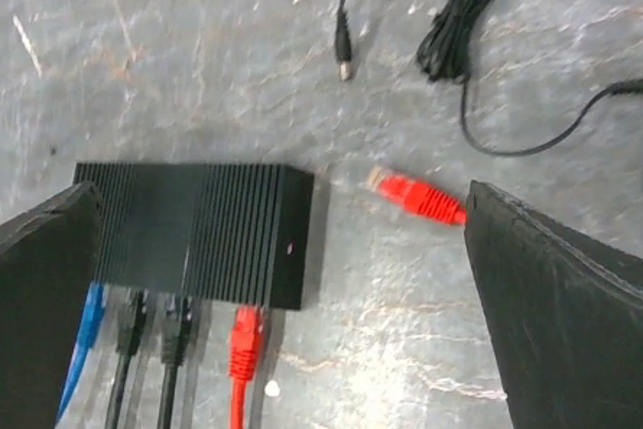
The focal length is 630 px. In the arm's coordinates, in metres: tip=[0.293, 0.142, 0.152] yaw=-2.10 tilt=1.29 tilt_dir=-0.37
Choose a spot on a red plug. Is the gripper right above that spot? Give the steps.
Red plug: at (422, 201)
Where the gripper would land: (445, 267)
Offset right in the image ~ -0.004 m
Offset up in the image ~ 0.027 m
Image right, in the arm's axes = (cos(yaw), sin(yaw)) = (cos(-2.10), sin(-2.10)) = (-0.505, -0.863)
Image up, in the arm's axes = (-sin(yaw), cos(yaw)) = (0.863, -0.505)
Move = offset right * image right + offset up * image up = -0.004 * (-0.505, -0.863) + 0.027 * (0.863, -0.505) = (0.025, -0.010) m
Goal = tip + move = (0.293, 0.142) + (0.025, -0.010) = (0.318, 0.132) m
Distance to move = sqrt(0.025**2 + (-0.010)**2) = 0.027 m
Lined up (within 0.02 m)? 0.027 >= 0.02, so no
